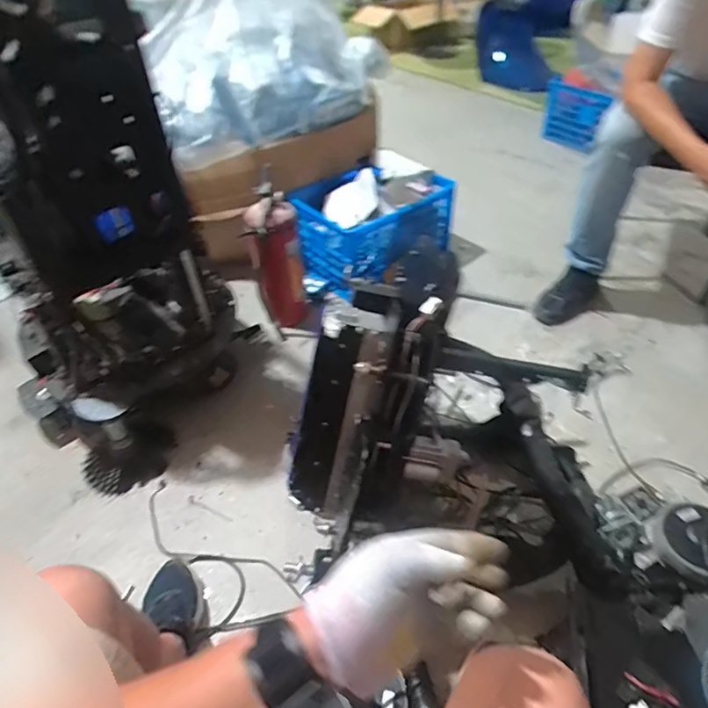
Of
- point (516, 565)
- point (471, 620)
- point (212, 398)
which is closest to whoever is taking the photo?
point (471, 620)

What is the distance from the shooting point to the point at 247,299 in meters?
1.86

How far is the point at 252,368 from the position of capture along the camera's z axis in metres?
1.51

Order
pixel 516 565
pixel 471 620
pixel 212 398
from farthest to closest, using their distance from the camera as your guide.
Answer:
1. pixel 212 398
2. pixel 516 565
3. pixel 471 620

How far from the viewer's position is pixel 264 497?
1104 mm

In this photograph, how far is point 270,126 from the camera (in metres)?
1.60

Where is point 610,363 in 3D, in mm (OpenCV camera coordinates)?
(702, 25, 1372)

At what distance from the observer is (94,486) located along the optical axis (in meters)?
1.15

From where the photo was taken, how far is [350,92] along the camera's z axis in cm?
165.5

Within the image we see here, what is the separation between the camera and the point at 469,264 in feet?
5.90

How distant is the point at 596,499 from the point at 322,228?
1.11m

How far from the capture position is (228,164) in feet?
5.09

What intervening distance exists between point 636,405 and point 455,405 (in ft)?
1.47

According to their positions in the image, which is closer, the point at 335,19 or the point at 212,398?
the point at 212,398

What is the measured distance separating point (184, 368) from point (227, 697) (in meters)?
1.00

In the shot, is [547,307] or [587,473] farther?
[547,307]

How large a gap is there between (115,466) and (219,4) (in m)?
1.44

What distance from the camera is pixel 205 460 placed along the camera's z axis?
3.888ft

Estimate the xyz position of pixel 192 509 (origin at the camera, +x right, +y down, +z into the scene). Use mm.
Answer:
(-354, 340, 1099)

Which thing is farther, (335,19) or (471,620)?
(335,19)

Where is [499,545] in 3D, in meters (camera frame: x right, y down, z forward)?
(0.107, 0.141, 0.369)

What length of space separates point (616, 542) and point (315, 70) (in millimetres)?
1638

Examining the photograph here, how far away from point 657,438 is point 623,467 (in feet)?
0.43
